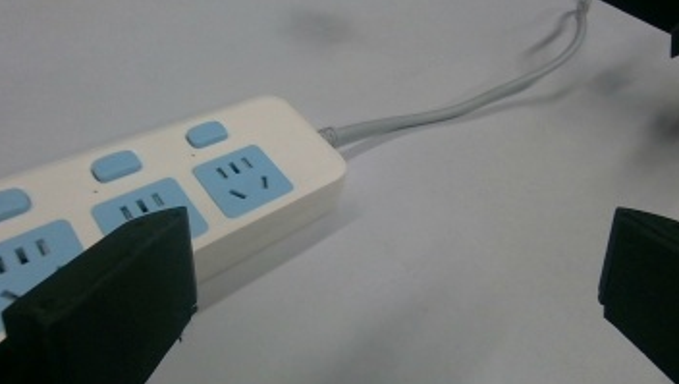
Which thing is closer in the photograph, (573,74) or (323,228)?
(323,228)

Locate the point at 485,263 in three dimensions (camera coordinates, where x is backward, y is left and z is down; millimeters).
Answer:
(-222, -79, 38)

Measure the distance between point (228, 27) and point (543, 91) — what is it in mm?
259

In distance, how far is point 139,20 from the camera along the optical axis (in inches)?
12.12

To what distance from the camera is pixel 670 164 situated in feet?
1.01

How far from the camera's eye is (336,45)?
1.090ft

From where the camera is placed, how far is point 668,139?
0.33m

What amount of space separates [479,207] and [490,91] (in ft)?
0.38

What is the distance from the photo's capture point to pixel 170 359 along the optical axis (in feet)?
0.54

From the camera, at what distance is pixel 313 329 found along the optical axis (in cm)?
18.3

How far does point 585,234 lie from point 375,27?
0.23 m

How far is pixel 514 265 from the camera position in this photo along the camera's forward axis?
0.734 ft

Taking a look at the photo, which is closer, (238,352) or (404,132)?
(238,352)

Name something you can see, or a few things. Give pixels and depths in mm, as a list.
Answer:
- power strip (143, 193): 179 mm

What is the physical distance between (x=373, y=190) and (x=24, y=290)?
163 millimetres

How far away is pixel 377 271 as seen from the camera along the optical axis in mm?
208

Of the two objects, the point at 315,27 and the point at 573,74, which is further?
the point at 573,74

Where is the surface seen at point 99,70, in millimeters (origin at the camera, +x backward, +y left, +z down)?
(-268, 150, -76)
